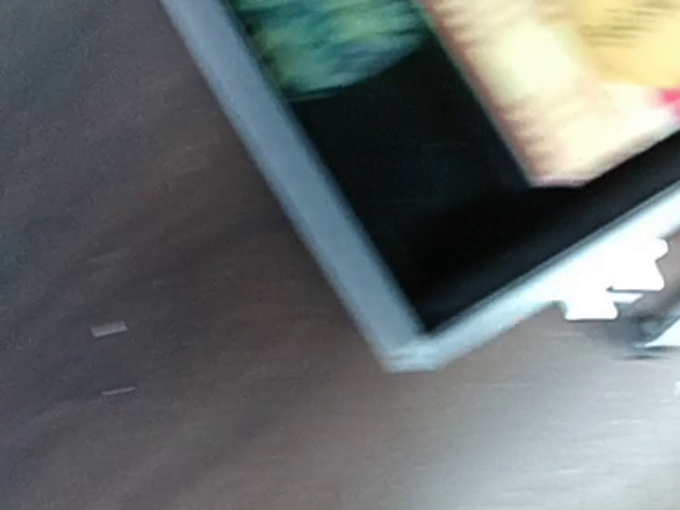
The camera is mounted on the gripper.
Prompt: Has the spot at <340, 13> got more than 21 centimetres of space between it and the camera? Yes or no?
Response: no

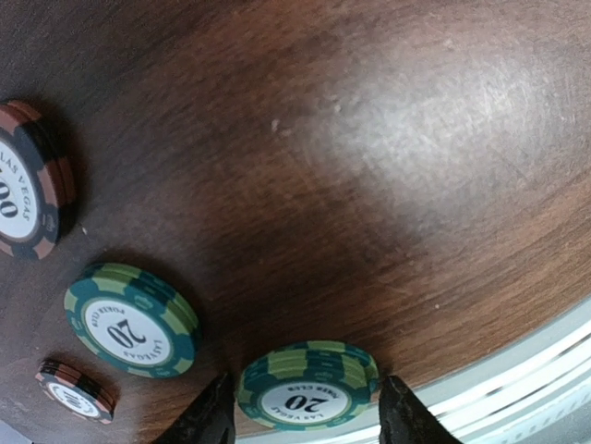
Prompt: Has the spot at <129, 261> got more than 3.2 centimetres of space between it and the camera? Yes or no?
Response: yes

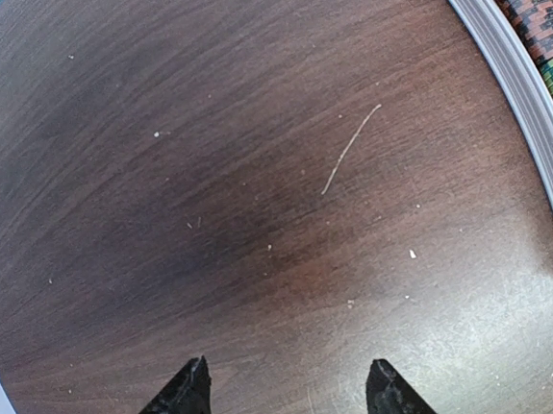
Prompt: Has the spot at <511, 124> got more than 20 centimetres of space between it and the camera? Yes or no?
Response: no

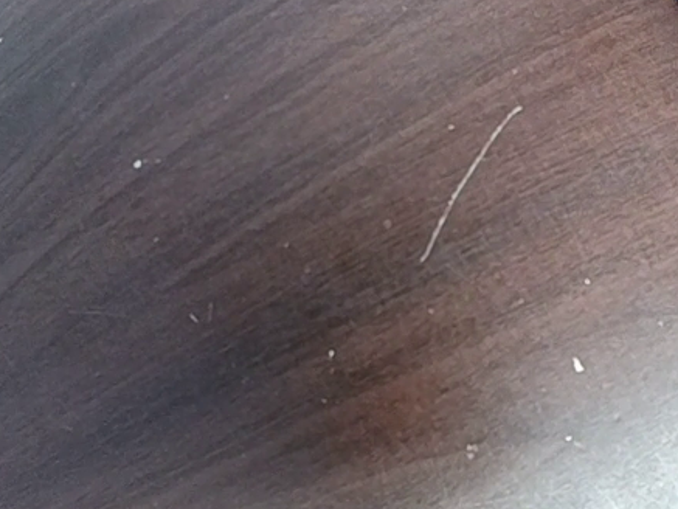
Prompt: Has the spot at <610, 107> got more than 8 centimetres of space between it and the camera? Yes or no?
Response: yes

